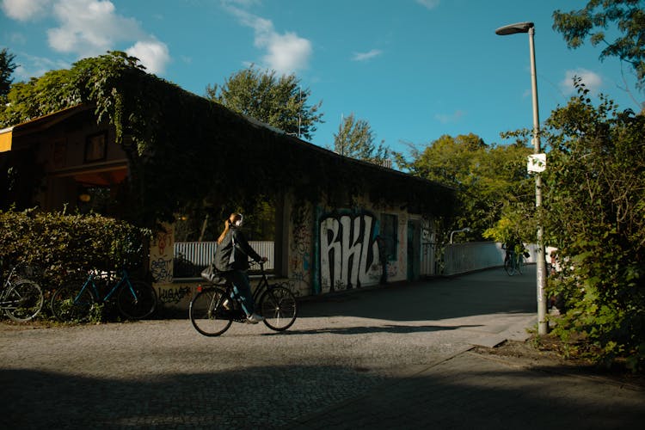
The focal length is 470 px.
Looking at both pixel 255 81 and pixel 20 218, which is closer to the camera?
pixel 20 218

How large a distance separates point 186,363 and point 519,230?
4833 millimetres

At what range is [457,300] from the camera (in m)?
11.8

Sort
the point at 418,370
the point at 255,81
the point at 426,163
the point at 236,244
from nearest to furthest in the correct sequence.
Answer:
the point at 418,370 < the point at 236,244 < the point at 426,163 < the point at 255,81

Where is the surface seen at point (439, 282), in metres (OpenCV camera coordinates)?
(4.11, 2.38, 16.47)

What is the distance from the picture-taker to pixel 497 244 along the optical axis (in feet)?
80.6

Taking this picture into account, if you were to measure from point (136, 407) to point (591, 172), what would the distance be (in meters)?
5.95

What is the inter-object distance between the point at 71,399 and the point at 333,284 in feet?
29.9

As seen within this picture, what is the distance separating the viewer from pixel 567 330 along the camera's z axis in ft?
19.3

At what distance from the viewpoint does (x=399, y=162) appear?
28.9 meters

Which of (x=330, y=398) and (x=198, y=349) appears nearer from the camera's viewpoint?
(x=330, y=398)

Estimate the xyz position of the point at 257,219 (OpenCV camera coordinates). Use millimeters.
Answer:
(-1499, 109, 10781)

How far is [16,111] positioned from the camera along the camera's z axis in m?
10.3

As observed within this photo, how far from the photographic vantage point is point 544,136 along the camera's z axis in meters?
6.79

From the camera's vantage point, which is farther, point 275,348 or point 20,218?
point 20,218

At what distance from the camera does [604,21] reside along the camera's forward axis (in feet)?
52.7

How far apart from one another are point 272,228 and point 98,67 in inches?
203

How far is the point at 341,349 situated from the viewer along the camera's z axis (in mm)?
6242

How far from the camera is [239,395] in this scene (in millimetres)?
4273

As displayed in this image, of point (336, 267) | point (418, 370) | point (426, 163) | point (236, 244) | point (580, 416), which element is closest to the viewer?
point (580, 416)

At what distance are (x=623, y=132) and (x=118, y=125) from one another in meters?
7.56

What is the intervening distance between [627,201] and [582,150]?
3.03ft

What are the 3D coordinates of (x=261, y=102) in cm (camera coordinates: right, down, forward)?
(-470, -858, 3569)
